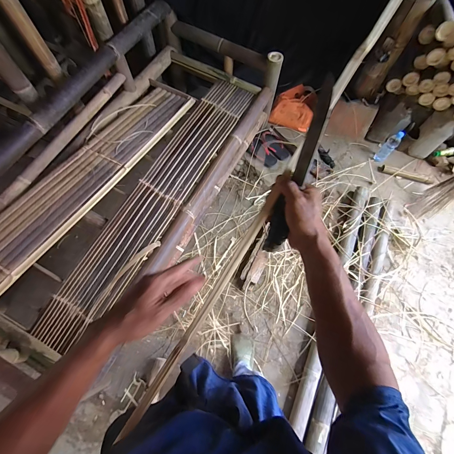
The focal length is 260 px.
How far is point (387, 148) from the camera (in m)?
1.50
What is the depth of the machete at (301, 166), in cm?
41.8
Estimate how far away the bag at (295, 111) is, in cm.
167.3
